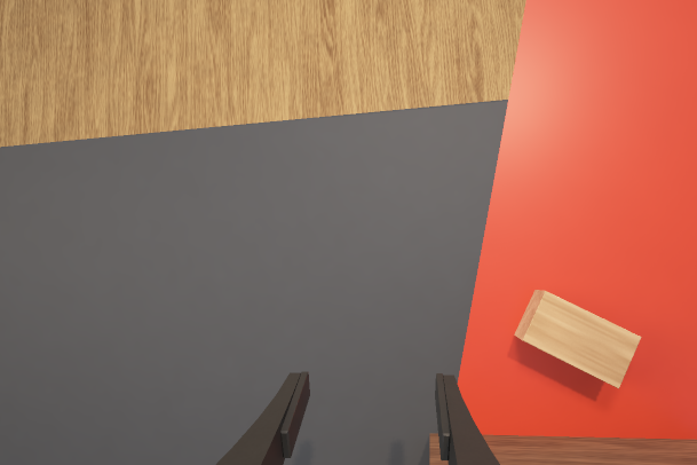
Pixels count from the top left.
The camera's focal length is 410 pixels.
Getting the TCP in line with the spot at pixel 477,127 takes 0.057m right and 0.073m up.
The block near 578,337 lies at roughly 0.218m from the camera.
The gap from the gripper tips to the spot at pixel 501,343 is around 0.123m.
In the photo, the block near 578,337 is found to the right of the gripper.
